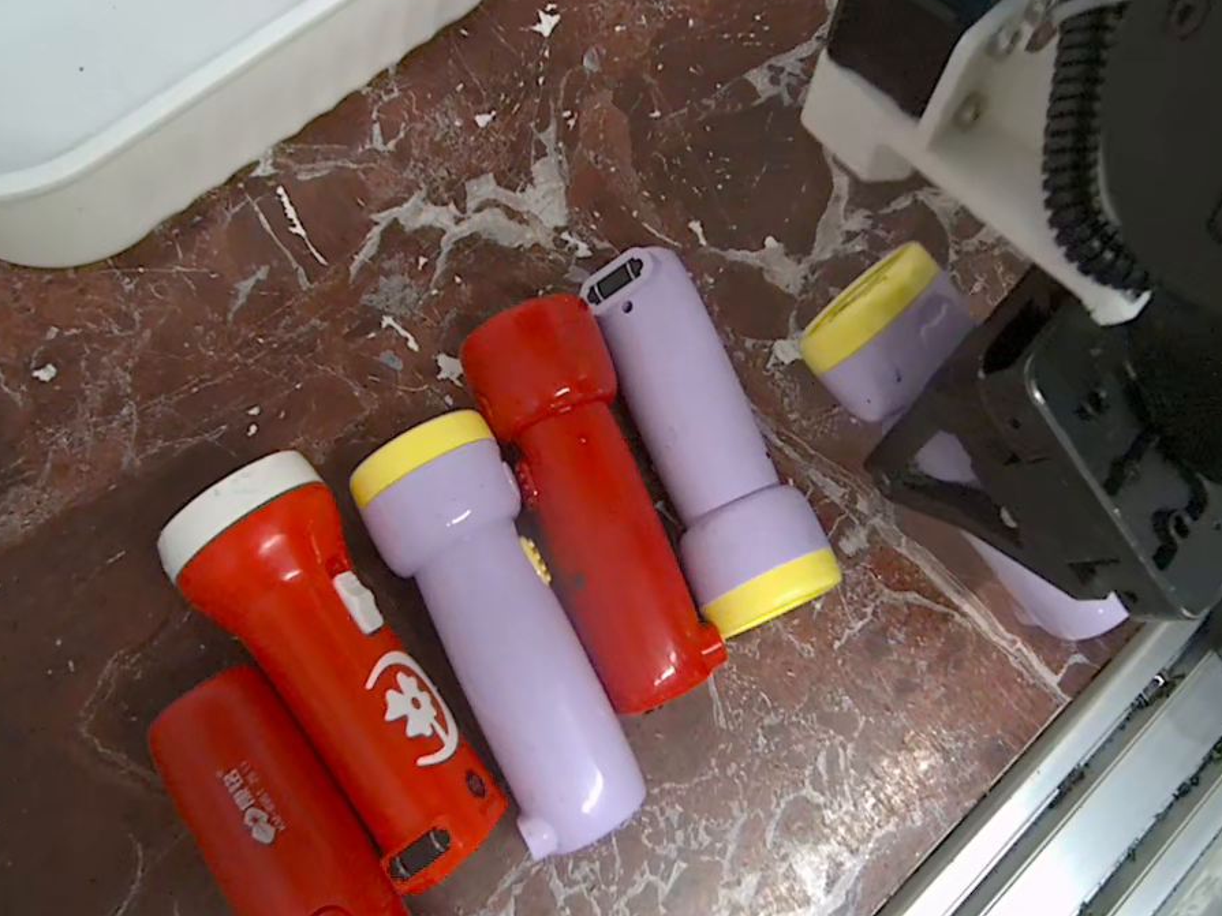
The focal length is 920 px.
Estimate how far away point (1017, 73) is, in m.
0.192
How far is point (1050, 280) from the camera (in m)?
0.212
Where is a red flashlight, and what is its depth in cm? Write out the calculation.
Location: (538, 370)
Endpoints: (514, 309), (677, 695)
Size in pixels = √((677 − 514)² + (695 − 309)²) = 419 px
Physical size ≈ 11.8 cm
Distance from the camera = focal length × physical size ÷ size in pixels = 920 × 11.8 ÷ 419 = 25.9 cm
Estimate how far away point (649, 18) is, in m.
0.373
